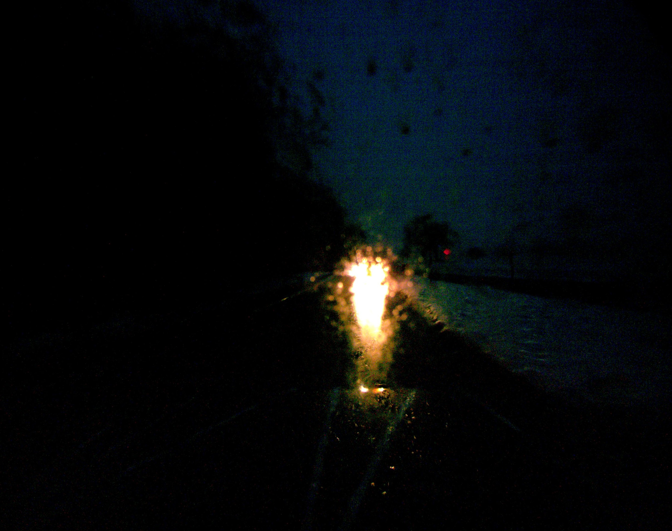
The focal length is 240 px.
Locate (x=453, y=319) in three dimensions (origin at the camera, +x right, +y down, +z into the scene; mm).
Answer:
(3254, 1434, 6635)

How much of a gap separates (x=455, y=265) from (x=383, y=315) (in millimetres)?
27396

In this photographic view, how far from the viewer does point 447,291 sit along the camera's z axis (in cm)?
1073

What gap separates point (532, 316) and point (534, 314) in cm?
7

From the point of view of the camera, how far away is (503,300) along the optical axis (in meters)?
7.91

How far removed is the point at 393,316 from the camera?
7261 mm

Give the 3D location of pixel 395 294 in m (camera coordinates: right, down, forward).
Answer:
(2.91, 1.33, 11.73)

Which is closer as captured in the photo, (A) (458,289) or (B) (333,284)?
(A) (458,289)

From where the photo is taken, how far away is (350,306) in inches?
365

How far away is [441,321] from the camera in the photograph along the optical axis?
5.96 m

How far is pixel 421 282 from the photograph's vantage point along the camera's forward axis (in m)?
15.0

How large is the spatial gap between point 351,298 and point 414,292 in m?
3.00

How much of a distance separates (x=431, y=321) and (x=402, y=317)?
99 cm

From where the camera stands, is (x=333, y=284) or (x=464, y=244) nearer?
(x=333, y=284)

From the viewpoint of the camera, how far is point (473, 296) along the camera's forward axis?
9000mm

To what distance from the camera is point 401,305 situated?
898cm

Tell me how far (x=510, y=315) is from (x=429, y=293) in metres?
4.52

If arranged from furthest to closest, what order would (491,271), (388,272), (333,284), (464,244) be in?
(388,272) > (464,244) > (491,271) > (333,284)

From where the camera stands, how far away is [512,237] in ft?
27.1

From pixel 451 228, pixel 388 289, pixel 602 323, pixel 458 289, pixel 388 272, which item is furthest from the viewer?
pixel 451 228

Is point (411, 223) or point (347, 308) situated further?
point (411, 223)

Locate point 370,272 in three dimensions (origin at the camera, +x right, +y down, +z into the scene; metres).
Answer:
(2.85, 0.37, 20.32)

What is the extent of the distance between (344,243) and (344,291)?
1547 inches
